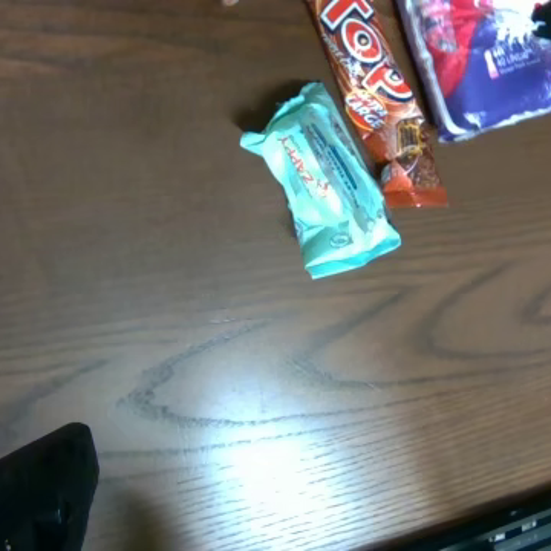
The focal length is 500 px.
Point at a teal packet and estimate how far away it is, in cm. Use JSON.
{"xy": [346, 231], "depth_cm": 31.4}
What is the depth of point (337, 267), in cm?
32.2
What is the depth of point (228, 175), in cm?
33.5
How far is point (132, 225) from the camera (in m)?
0.323
